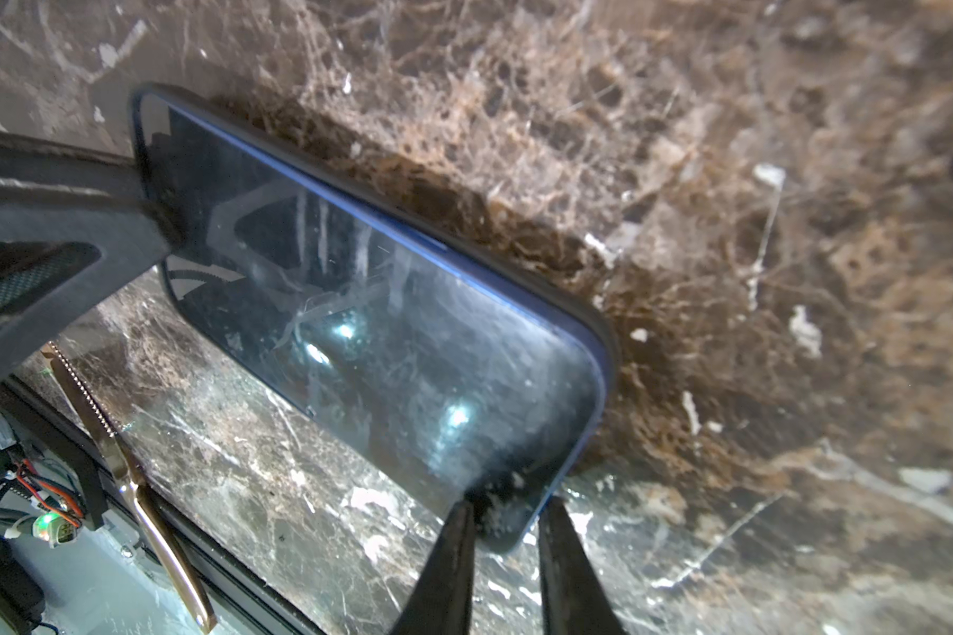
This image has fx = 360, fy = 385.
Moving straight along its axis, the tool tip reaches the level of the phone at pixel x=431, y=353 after one centimetre.
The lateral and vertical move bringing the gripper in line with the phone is two centimetres left and four centimetres up.
